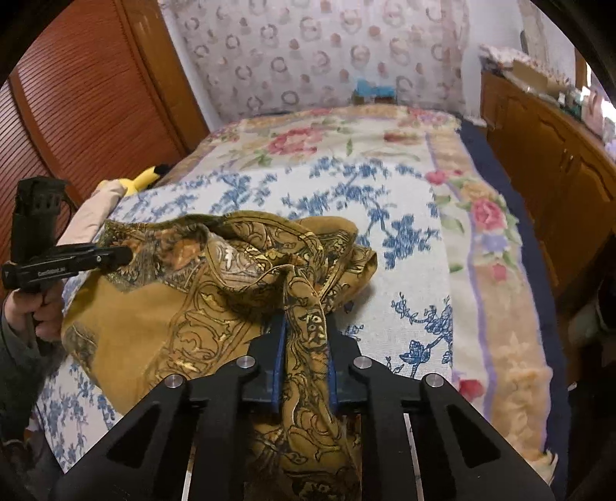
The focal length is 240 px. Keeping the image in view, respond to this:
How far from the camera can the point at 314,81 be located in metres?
1.503

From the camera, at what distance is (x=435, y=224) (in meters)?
0.170

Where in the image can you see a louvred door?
(77, 116)

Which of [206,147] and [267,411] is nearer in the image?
[267,411]

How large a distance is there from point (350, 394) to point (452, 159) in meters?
0.874

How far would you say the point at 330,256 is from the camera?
0.133m

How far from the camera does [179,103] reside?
4.972 feet

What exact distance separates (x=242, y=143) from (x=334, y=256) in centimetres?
114.4

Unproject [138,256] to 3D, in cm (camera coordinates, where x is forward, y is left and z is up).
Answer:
(19.5, 16.3, -0.1)

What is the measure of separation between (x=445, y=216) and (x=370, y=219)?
1.458ft

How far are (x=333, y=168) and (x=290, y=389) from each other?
0.729 ft

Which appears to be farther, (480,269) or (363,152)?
(363,152)

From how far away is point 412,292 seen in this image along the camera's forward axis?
0.471 ft

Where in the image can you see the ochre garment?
(162, 308)

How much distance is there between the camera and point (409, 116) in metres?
0.915

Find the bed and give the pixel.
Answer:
(416, 270)

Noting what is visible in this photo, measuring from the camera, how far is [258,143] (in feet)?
3.399

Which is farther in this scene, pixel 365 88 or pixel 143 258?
pixel 365 88

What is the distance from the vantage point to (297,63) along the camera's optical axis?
1.393 m

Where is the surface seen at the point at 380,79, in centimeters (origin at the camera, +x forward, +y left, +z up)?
(135.5, -59.1, 132.3)

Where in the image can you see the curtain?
(327,50)
